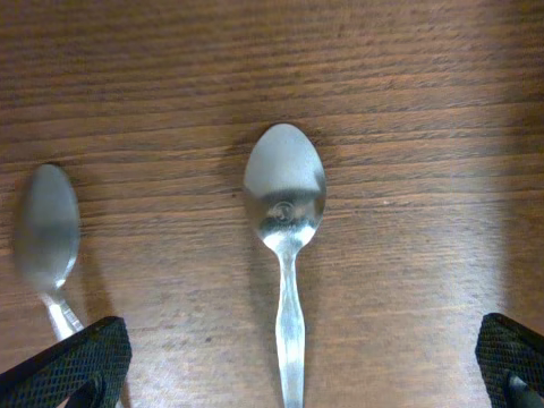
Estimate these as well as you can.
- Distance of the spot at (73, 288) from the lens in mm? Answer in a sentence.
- Relative to the camera, the spot at (73, 288) sits at a depth of 154 mm.
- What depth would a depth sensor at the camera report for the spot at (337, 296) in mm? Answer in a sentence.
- The distance from the camera to the spot at (337, 296) comes out to 145 mm.
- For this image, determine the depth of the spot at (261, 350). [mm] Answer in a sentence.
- Relative to the camera, the spot at (261, 350) sits at a depth of 157 mm.
